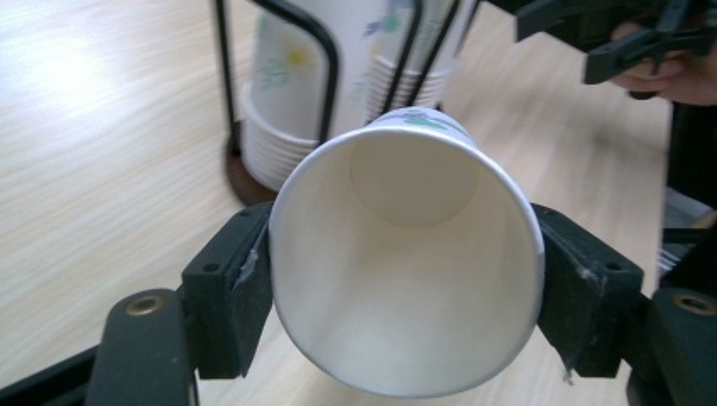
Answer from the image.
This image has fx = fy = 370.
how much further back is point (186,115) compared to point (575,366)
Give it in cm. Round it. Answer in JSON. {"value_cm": 19}
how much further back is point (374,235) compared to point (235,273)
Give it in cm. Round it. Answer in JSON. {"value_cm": 7}
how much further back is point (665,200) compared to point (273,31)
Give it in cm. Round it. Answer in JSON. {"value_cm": 144}
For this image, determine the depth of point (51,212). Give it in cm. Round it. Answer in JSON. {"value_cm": 20}
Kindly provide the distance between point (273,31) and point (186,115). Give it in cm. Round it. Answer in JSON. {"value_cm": 13}
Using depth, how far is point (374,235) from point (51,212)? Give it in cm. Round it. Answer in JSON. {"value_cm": 18}
